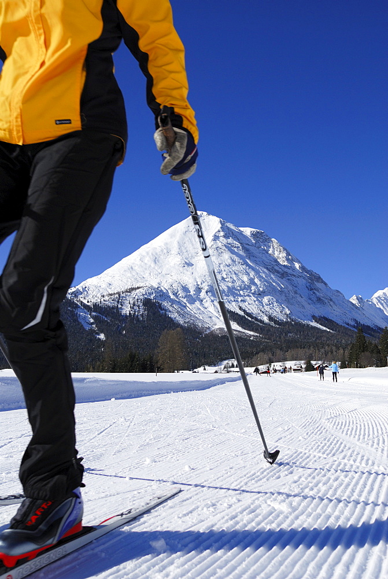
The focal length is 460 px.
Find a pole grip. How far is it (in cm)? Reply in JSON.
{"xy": [167, 128], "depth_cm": 135.1}
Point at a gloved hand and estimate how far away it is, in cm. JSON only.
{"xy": [177, 154], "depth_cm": 138.6}
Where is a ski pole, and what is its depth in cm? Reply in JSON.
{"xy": [217, 289], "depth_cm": 192.6}
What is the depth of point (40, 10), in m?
1.21
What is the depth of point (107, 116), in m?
1.25
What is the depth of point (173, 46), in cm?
138.5
